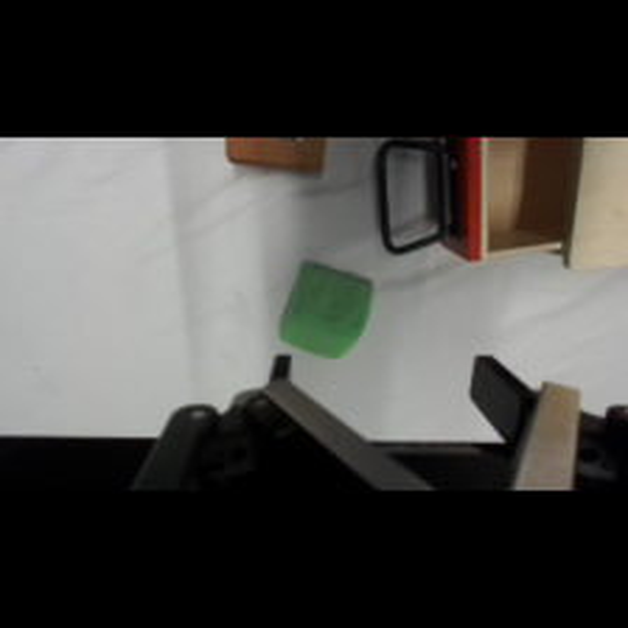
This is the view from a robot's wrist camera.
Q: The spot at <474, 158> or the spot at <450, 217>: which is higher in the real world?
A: The spot at <474, 158>.
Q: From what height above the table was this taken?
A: Approx. 15 inches.
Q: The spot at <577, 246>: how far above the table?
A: Approx. 4 inches.
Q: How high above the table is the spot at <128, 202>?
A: Approx. 0 inches.
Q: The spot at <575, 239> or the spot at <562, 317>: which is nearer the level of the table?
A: The spot at <562, 317>.
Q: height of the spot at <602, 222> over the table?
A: Approx. 4 inches.
